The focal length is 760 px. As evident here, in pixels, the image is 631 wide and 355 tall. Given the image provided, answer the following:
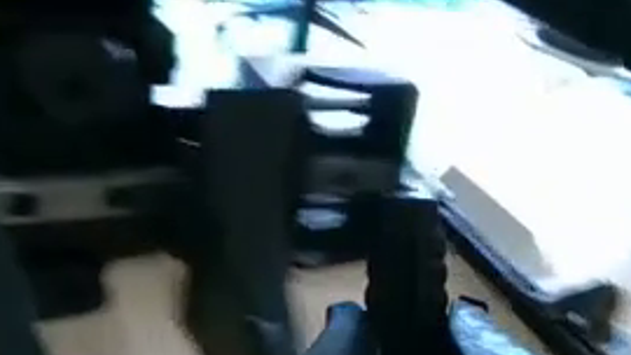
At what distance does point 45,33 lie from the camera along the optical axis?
16.7cm

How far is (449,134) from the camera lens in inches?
40.59

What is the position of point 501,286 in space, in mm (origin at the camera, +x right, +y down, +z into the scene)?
(141, 83, 568)

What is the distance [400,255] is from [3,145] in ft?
0.328

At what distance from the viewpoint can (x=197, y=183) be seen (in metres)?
0.160

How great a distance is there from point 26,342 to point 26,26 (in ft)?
0.261

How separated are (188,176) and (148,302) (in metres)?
0.319

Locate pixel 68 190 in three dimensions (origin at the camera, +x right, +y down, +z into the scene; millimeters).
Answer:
(-53, 3, 165)

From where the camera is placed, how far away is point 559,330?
51.8cm

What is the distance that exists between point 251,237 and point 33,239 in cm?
5.5

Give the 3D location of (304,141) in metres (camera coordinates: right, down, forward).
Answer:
(-0.002, -0.008, 0.172)

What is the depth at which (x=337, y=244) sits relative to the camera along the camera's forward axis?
21.8 cm

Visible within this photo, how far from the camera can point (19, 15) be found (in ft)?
0.542

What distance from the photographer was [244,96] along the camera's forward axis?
16.5 cm

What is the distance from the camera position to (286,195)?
0.161 meters

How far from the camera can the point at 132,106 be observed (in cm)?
17.3
